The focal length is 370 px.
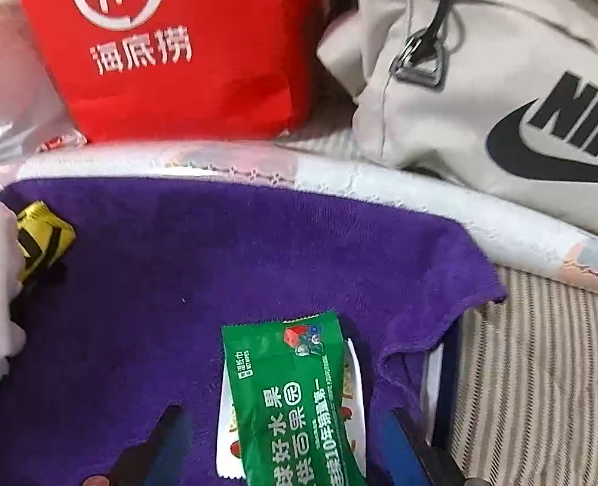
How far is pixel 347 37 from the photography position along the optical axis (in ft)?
0.735

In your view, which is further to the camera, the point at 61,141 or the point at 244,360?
the point at 61,141

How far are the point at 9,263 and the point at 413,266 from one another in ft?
0.660

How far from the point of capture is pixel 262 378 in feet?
0.500

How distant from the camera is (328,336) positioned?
16.4 cm

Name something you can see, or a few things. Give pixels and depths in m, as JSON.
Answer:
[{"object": "white sachet", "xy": [229, 432], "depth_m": 0.141}, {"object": "green packet", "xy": [309, 462], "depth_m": 0.122}, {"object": "grey waist bag", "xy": [548, 92], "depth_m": 0.158}]

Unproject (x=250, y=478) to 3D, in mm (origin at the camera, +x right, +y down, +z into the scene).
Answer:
(-19, 91, 121)

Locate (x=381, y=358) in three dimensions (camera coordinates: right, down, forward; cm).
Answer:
(3.7, 5.1, 15.6)

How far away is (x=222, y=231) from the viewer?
0.208 metres

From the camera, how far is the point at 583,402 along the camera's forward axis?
14.7 centimetres

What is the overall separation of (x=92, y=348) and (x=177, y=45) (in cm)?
21.1

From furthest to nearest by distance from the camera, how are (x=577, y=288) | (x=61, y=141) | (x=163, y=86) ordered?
(x=61, y=141), (x=163, y=86), (x=577, y=288)

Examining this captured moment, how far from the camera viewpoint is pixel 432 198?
190 mm

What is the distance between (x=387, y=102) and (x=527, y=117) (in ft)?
0.274

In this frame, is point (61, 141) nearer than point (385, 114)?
No

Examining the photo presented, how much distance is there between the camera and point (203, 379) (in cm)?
16.1

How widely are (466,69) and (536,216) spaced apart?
0.093m

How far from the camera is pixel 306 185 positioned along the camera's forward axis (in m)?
0.199
